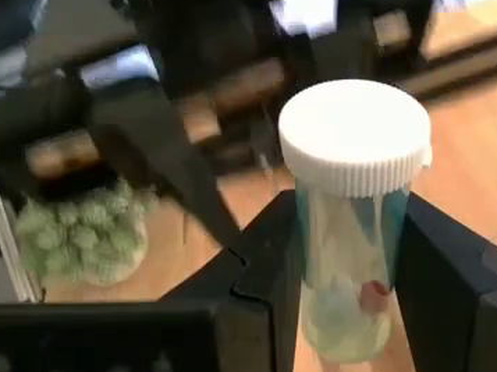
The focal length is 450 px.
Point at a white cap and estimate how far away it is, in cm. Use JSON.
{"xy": [355, 124], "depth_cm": 8.2}
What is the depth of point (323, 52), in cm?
19.3
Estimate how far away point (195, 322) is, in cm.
3.5
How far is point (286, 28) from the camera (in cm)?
19.2
